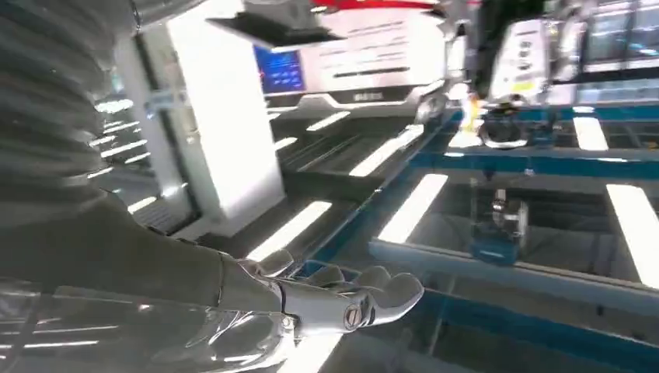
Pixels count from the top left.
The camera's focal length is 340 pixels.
Camera distance of the surface at (399, 266)? Tell me briefly.
Answer:
About 2.63m from the camera.
How far away from the viewer does the surface at (500, 77) sit? Tell me briefly.
Answer:
I'd say 1.65m.
How far away does the surface at (461, 53) sit from the point where this was shot? Tell me briefly.
Answer:
Estimated at 1.65m.
I'd like the distance from the camera to the surface at (494, 63). Tell me briefly.
Answer:
I'd estimate 1.64m.
